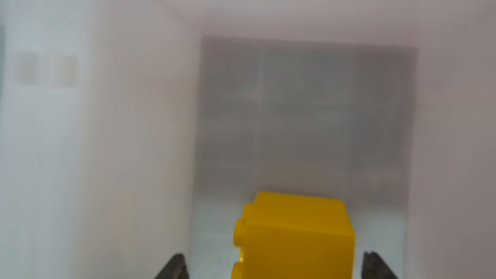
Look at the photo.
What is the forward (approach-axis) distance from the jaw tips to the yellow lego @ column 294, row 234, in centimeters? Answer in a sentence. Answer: Counting only the direction the gripper points, the yellow lego @ column 294, row 234 is ahead of the jaw tips by 1.1 centimeters.
